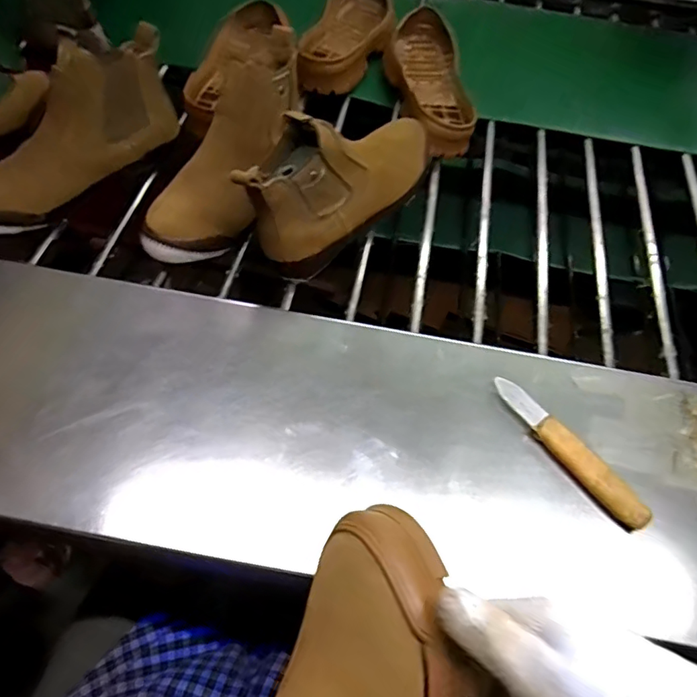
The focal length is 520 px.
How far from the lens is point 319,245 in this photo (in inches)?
21.89

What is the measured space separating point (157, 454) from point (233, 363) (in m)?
0.104

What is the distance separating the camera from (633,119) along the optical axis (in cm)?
79.1

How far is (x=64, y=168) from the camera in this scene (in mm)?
559

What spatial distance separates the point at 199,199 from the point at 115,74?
0.507 feet

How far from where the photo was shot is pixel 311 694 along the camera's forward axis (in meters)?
0.289

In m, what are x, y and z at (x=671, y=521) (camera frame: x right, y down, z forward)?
(0.275, 0.147, 0.443)

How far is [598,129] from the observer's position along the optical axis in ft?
2.491

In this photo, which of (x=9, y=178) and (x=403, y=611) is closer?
(x=403, y=611)

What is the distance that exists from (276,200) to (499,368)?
0.269 m

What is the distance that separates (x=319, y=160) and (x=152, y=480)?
1.089 feet

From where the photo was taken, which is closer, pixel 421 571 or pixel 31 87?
pixel 421 571

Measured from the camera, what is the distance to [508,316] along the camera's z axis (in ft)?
3.077

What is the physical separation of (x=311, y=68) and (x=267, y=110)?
220 mm

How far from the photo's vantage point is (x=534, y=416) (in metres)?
0.464

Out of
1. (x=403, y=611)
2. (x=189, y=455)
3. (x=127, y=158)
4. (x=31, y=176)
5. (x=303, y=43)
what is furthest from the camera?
(x=303, y=43)

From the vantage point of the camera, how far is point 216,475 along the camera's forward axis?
429 millimetres

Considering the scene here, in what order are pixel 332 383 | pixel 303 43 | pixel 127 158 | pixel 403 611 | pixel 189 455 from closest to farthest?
pixel 403 611 → pixel 189 455 → pixel 332 383 → pixel 127 158 → pixel 303 43

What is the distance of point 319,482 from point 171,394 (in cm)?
15.5

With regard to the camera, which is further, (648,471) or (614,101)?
(614,101)

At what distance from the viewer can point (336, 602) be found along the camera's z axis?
0.316m

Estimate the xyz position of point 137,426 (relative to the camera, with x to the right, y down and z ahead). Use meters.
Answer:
(-0.181, 0.067, 0.445)

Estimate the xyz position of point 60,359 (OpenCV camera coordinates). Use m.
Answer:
(-0.263, 0.010, 0.474)
